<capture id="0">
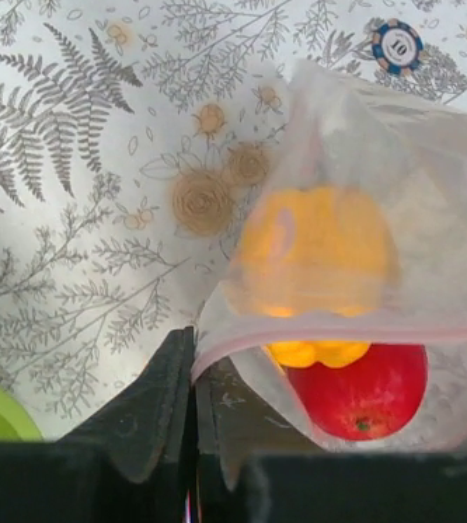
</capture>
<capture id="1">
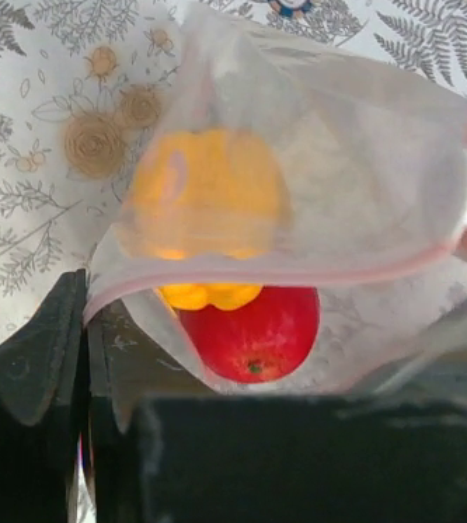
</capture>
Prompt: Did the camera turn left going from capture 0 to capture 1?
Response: no

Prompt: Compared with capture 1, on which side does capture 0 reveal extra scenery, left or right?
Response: left

